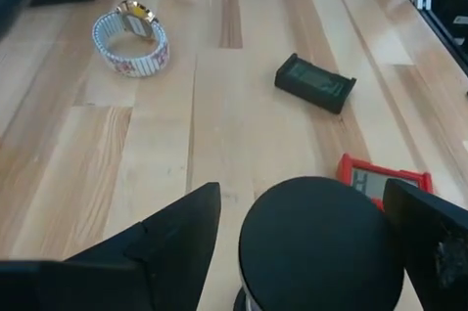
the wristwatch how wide 5.4 cm.
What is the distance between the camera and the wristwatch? 27.2 cm.
